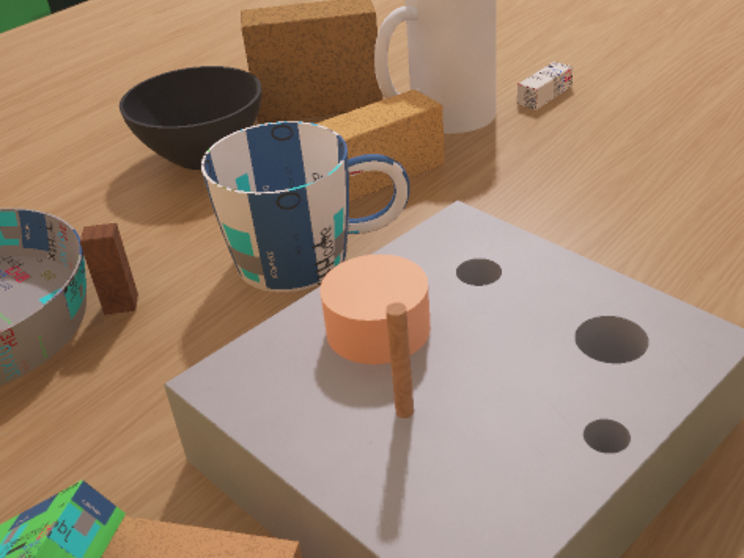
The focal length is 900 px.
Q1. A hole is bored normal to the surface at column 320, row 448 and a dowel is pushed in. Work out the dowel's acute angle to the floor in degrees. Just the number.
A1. 90

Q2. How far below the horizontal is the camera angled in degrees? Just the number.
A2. 37

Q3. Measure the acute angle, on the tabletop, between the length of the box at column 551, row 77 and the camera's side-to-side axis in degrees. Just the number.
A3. 47

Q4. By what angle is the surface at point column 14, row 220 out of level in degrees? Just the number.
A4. 82

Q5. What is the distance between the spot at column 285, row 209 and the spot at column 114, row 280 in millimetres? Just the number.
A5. 111

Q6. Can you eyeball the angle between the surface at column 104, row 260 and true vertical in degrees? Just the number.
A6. 0

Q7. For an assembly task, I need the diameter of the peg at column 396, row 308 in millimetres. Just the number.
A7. 8

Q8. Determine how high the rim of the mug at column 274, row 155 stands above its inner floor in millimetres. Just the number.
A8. 69

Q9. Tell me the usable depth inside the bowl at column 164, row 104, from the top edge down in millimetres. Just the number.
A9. 44

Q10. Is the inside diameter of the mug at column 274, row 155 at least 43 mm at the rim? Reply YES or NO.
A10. YES

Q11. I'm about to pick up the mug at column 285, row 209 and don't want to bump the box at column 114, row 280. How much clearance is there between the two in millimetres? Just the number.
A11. 54

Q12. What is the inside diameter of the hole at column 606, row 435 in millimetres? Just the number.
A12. 19

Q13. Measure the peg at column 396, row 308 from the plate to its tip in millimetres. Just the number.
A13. 57

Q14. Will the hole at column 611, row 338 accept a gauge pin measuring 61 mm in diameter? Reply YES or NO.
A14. NO

